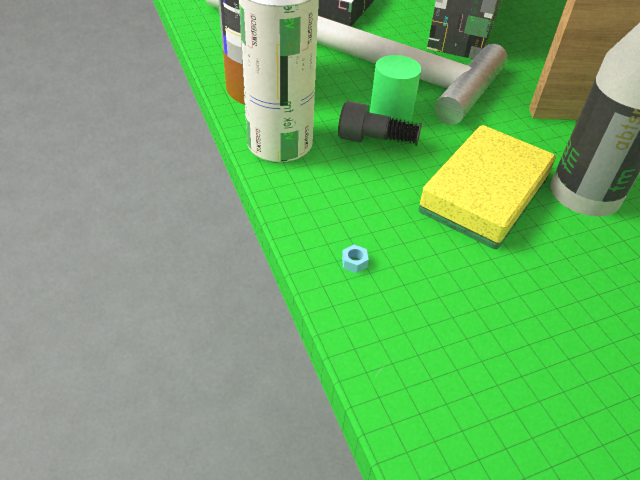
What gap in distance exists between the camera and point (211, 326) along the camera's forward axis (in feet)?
4.043

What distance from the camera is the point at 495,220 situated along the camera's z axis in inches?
15.67

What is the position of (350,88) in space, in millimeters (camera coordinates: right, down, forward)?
(28, -140, 546)

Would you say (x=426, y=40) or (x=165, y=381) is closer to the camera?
(x=426, y=40)

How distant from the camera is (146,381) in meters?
1.139

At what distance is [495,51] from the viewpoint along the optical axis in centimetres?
55.2

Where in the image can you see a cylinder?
[395, 87]

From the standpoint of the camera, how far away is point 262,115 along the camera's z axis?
0.433m

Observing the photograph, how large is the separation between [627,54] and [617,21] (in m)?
0.111

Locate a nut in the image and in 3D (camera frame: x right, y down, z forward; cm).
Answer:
(353, 263), at (2.2, 1.5, 38.7)

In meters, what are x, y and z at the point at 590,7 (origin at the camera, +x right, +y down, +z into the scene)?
(0.205, -0.176, 0.448)

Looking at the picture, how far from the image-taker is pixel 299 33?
389 mm

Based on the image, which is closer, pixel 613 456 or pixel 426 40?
pixel 613 456

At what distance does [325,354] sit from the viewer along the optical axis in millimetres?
349

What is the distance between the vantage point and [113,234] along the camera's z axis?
139.9 centimetres

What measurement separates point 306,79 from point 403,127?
9.4cm

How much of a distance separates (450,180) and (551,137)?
14.2 cm

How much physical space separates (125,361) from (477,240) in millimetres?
930

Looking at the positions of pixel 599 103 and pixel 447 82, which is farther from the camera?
pixel 447 82
